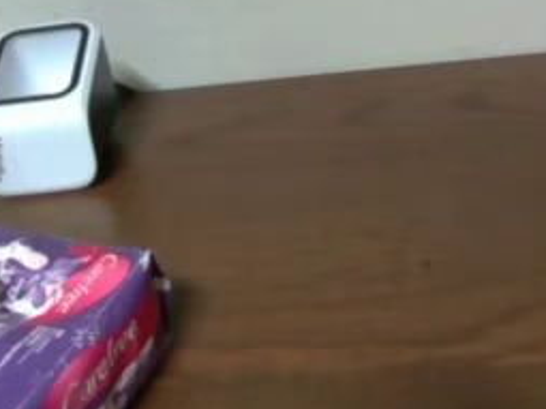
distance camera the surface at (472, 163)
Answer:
17.7in
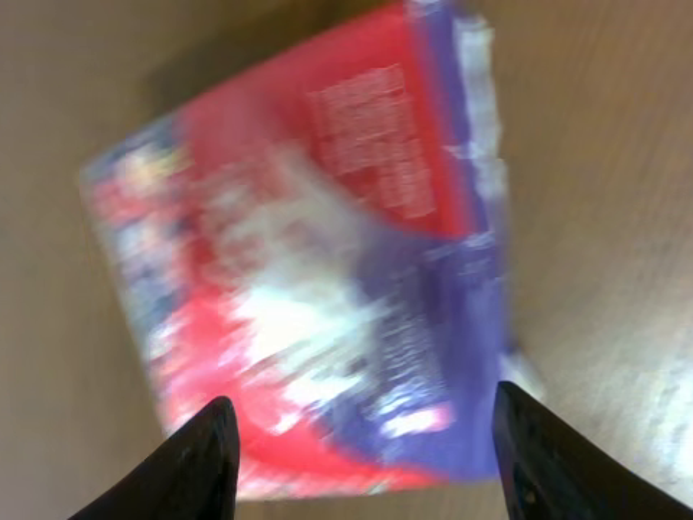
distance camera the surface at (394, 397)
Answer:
4.8in
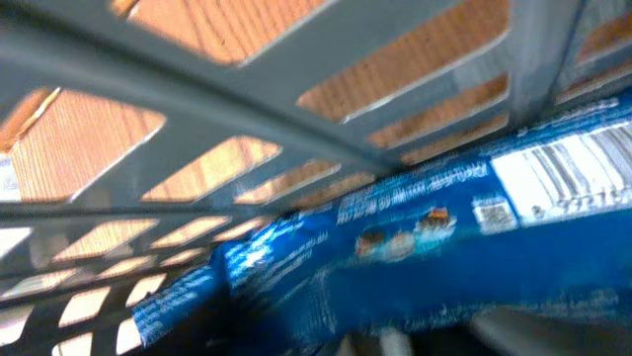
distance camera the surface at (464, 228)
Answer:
2.7in
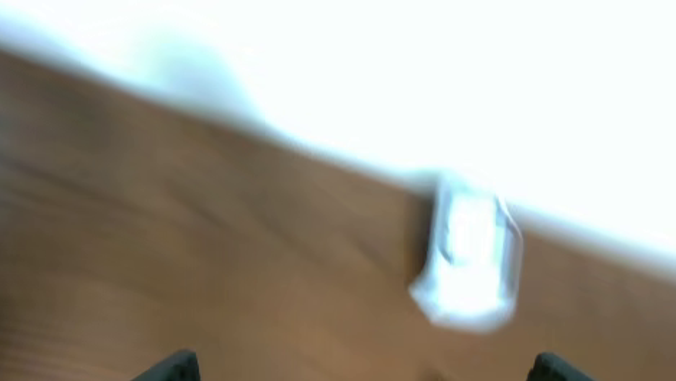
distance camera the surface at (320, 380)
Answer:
17.7in
